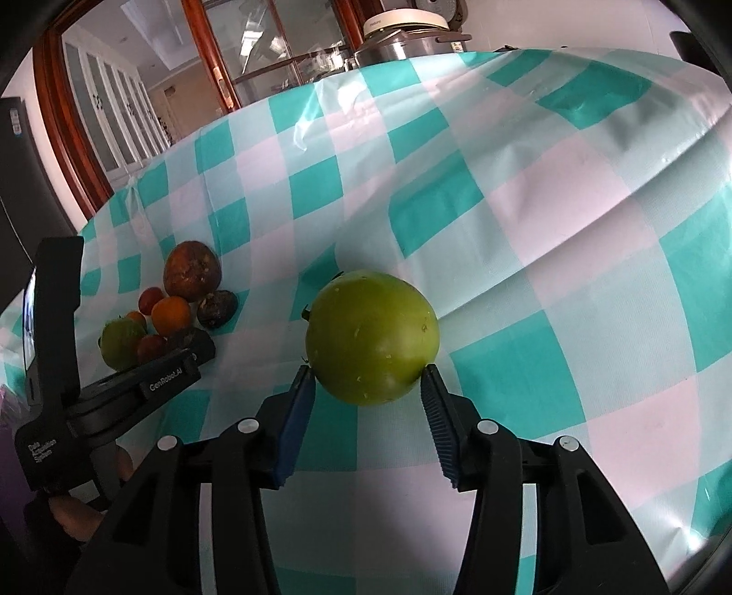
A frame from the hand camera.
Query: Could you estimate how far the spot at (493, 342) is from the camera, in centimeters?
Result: 11.0 cm
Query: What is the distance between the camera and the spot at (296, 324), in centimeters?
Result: 20.3 cm
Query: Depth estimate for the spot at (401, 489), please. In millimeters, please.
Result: 107 mm
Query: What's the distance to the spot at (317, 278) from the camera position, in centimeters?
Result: 22.7 cm
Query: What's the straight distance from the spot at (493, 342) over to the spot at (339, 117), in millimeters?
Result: 266 mm
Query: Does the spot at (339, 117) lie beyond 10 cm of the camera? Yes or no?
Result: yes
